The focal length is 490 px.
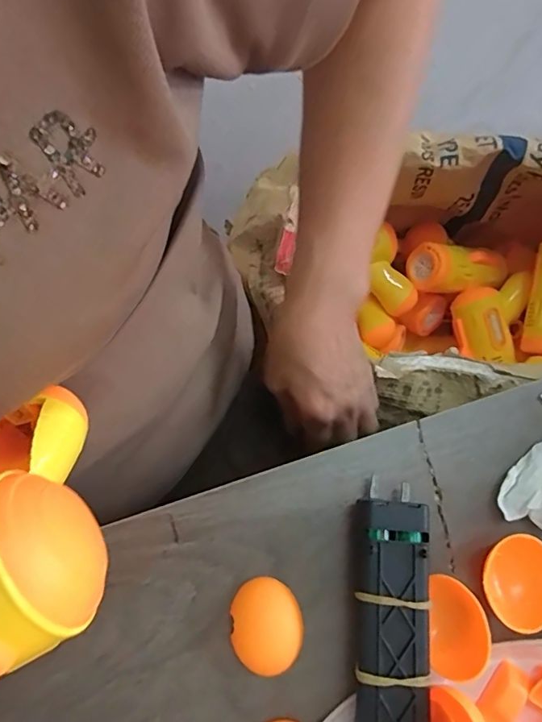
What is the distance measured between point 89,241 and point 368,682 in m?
0.213

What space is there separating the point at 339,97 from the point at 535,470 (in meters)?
0.226

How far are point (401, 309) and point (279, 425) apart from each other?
0.302 metres

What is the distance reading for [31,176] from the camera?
0.144 meters

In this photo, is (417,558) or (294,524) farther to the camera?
(294,524)

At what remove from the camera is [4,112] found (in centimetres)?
13.2

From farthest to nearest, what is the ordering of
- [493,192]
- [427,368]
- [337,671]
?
[493,192], [427,368], [337,671]

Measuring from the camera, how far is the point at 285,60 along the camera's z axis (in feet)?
0.683

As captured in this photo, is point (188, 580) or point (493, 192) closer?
point (188, 580)

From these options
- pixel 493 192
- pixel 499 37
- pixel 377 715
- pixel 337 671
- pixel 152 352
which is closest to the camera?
pixel 377 715

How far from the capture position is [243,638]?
22.4 cm

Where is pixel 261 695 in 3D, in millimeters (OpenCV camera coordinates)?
(-4, 159, 223)

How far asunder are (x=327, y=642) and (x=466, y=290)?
48.3cm

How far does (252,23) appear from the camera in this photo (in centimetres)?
18.5

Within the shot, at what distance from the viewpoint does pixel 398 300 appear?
23.91 inches

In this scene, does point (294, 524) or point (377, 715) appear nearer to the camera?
point (377, 715)

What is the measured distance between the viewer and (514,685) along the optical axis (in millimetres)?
220

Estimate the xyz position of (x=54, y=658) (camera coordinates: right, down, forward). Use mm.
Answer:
(-103, 142, 223)

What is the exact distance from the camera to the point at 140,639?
0.743 feet

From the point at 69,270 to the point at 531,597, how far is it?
0.248 meters

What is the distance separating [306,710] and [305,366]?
18.8 cm

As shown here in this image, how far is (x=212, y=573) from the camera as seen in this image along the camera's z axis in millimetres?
239

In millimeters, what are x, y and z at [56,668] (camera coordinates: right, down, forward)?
(-103, 147, 223)
